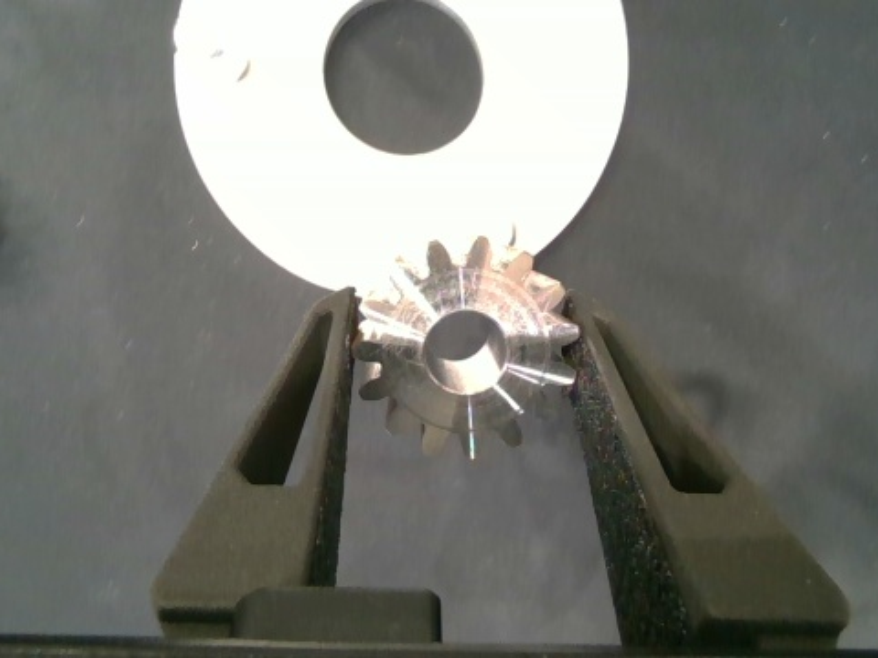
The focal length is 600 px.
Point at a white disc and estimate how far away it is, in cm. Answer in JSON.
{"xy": [337, 203], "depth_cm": 18.6}
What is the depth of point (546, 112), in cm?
18.5
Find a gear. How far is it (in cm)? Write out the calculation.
Pixel: (491, 357)
Edges: (388, 430), (533, 270)
Size in the image = sqrt((533 - 388)^2 + (430 - 270)^2) = 216 px
True size: about 4.0 cm
Depth = focal length * true size / size in the image = 600 * 4.0 / 216 = 11.1 cm
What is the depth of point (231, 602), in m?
0.06
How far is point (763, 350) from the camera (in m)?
0.21
